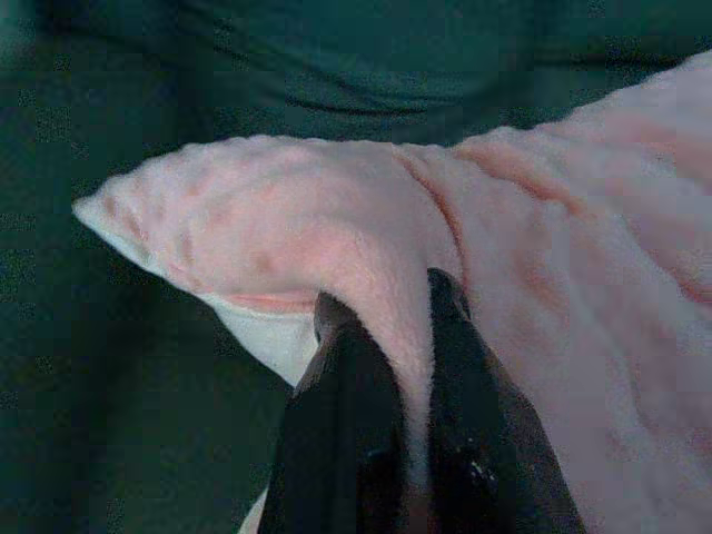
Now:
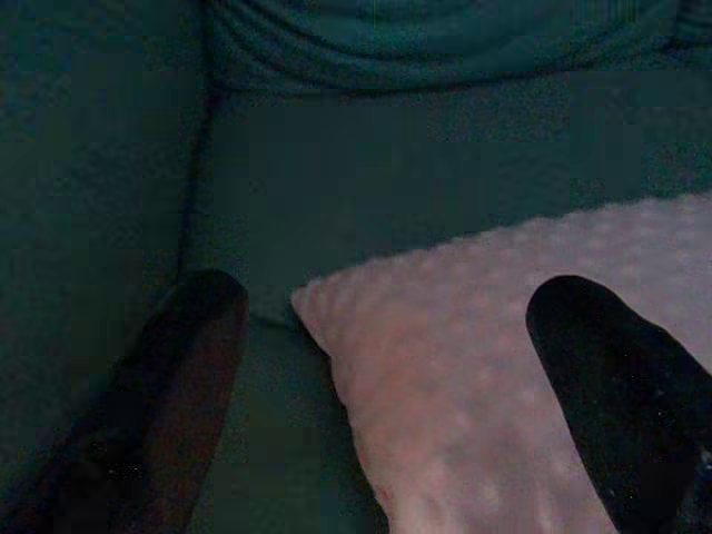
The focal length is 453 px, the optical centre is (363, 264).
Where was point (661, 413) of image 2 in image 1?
on the gripper
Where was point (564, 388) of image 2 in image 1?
on the gripper
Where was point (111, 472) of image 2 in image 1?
on the gripper
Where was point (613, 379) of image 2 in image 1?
on the gripper
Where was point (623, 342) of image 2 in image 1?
on the gripper
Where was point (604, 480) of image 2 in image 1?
on the gripper
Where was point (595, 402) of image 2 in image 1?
on the gripper
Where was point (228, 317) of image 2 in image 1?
on the gripper
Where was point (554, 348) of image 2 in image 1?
on the gripper
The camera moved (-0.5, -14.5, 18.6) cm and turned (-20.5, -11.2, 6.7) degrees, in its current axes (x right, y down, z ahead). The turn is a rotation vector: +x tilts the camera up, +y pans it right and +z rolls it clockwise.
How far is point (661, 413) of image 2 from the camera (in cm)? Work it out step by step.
Match in image 1: it moves with the camera, so can't triangulate
Depth by eye ≈ 6.2 cm
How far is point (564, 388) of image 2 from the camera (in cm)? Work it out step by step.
Match in image 1: it moves with the camera, so can't triangulate
Depth by eye ≈ 8.8 cm
